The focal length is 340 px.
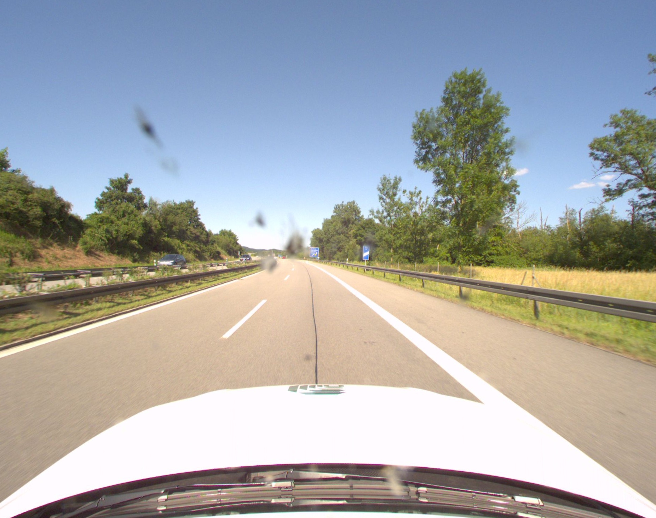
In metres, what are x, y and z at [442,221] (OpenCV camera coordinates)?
(8.88, -2.92, 27.28)

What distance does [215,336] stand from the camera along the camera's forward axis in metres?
6.66

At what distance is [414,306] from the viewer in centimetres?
1034

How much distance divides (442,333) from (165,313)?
7.38 m

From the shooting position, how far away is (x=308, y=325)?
25.2 feet

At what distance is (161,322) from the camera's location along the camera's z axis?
817cm

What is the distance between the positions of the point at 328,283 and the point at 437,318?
11460mm

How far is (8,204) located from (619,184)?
57.2 m

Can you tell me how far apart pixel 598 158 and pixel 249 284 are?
39.5 metres

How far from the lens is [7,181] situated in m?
31.2

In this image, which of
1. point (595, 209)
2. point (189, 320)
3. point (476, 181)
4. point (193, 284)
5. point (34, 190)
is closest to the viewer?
point (189, 320)

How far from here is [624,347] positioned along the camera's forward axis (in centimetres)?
553

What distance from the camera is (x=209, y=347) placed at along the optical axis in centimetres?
584

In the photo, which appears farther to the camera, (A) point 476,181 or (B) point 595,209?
(B) point 595,209

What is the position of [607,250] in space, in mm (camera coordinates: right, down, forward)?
(36819, -1192, 47417)

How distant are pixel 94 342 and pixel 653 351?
9.17 m

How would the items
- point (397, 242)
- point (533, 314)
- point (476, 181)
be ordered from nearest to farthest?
point (533, 314)
point (476, 181)
point (397, 242)

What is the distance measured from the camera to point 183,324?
787 centimetres

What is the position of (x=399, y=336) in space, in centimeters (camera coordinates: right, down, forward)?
(131, 143, 651)

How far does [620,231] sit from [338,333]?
6173 cm

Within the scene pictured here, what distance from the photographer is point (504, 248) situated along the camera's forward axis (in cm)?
5205

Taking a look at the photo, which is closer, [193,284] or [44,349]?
[44,349]
